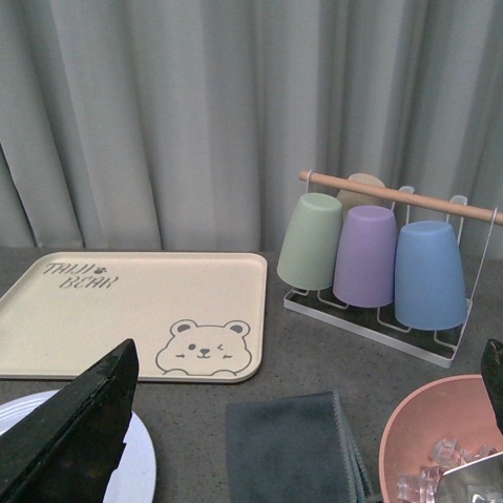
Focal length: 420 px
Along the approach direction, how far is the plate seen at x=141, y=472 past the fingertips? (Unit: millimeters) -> 140 millimeters.
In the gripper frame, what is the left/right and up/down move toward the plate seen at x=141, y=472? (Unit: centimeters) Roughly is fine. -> Left by 12 centimeters; down by 27 centimeters.
